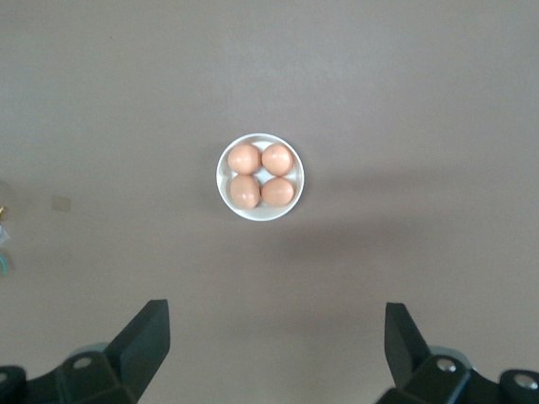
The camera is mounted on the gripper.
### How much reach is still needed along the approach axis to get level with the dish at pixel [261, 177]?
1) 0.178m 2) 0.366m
2

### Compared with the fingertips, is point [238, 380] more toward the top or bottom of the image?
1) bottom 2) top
1

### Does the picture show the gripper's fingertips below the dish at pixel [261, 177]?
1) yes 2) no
1

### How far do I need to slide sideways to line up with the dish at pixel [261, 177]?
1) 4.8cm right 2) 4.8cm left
2

